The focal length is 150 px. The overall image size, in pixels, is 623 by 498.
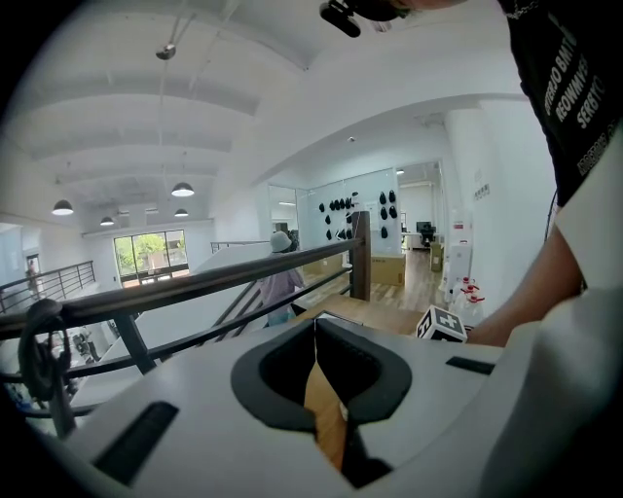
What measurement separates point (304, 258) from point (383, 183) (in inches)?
115.78

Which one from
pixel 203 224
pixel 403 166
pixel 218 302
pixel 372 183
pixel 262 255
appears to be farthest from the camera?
pixel 203 224

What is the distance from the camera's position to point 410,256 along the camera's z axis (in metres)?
4.547

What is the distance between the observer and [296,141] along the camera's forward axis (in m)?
1.653

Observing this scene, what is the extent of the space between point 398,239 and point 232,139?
4.621 m

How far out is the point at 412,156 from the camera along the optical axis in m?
2.306

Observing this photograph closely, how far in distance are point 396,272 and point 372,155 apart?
8.330 feet

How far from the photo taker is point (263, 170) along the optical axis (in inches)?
88.33

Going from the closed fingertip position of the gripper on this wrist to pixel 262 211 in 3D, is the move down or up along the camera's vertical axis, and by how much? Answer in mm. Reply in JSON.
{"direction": "up", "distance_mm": 863}

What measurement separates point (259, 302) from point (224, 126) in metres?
3.746

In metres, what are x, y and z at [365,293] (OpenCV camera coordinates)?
(0.545, 0.470, 1.433)

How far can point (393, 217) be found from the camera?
2786 mm

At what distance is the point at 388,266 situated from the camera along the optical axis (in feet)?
8.432

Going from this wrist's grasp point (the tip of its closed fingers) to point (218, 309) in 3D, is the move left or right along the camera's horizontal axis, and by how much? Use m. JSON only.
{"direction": "left", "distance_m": 1.239}

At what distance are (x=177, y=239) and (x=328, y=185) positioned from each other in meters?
6.402

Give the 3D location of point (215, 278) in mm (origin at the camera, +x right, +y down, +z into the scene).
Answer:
(-339, 108, 454)

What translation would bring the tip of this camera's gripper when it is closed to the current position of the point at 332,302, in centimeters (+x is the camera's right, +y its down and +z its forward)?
(9.7, 24.0, 63.9)

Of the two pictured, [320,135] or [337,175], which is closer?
[320,135]

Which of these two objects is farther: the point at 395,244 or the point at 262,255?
the point at 395,244

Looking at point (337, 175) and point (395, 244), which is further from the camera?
point (337, 175)

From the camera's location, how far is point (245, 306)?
1900 mm

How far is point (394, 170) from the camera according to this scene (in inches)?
103.05

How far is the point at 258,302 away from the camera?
205.1cm

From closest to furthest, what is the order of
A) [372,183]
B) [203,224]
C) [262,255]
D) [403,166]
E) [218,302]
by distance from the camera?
[218,302]
[262,255]
[403,166]
[372,183]
[203,224]

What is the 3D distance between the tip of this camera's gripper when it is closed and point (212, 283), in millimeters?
493

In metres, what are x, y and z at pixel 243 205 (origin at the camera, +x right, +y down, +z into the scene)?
(-1.653, -1.016, 3.271)

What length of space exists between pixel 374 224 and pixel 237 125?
12.509 ft
